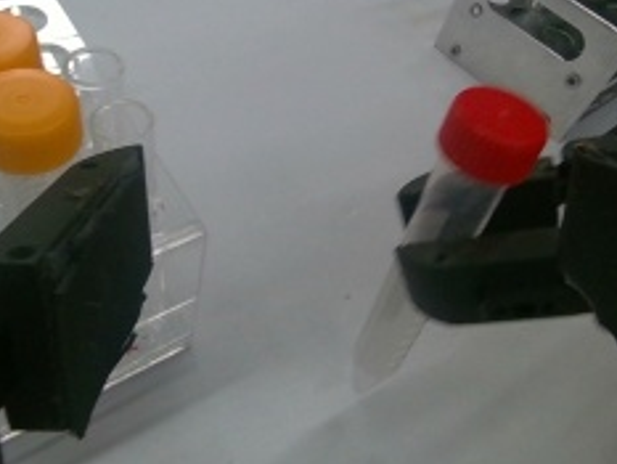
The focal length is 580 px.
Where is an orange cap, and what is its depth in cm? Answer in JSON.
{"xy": [22, 110], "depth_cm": 11.2}
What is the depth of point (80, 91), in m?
0.142
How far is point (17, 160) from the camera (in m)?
0.112
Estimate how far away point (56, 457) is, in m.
0.179
